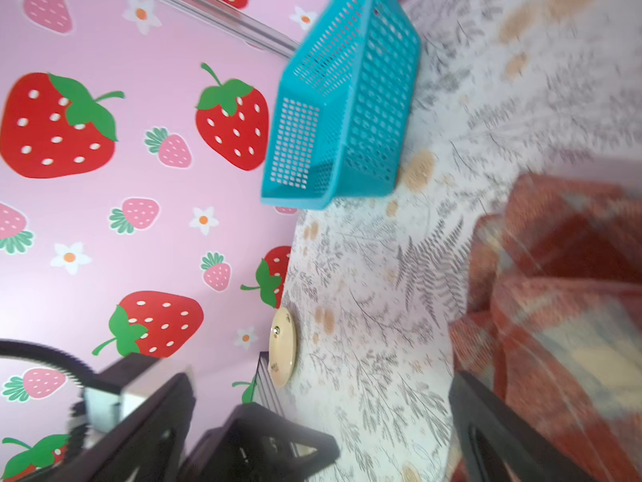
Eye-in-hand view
Prompt: What's the depth of point (222, 175) in this frame? I need it in centimetres. No need to be exact.
Response: Roughly 63 centimetres

Prompt: Give me the range from the camera to point (612, 133). I need it in centimetres. No need to be exact.
Response: Roughly 17 centimetres

Prompt: Is point (627, 71) nearer than 31 centimetres to the camera or not?
Response: Yes

Prompt: Point (300, 66) is how far from point (349, 135)? I need it in centimetres. No need to be exact.
Response: Roughly 31 centimetres

Prompt: Need depth of point (300, 66) from the camera. I need it in centimetres. No need to be exact.
Response: Roughly 50 centimetres

Prompt: Give the depth of point (349, 135) relative to the camera. I need it in centimetres. No need to be exact.
Response: Roughly 28 centimetres

Prompt: Estimate the distance from the camera to point (377, 175). I need it in centimetres. No need to be exact.
Response: Roughly 32 centimetres

